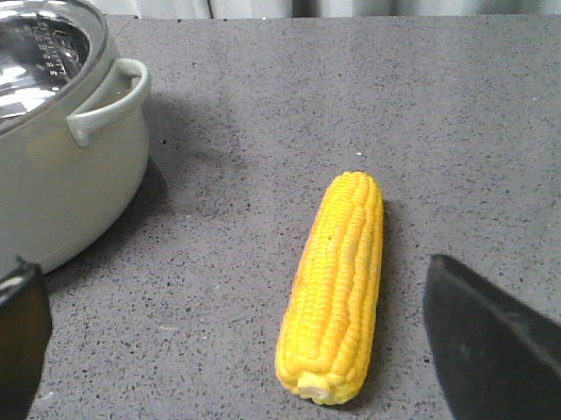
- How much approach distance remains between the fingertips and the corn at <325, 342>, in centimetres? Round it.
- Estimated 11 centimetres.
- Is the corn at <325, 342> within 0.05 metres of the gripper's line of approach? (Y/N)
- N
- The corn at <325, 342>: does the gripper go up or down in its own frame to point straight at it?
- Move the gripper down.
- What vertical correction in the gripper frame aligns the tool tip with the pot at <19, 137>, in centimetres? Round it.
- The gripper should go 3 centimetres down.
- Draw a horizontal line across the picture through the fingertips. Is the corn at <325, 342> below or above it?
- In the picture, the corn at <325, 342> is below the fingertips.
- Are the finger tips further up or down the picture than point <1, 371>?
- The finger tips are further up in the picture.
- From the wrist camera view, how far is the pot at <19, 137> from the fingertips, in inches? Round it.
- The pot at <19, 137> is 9 inches away.
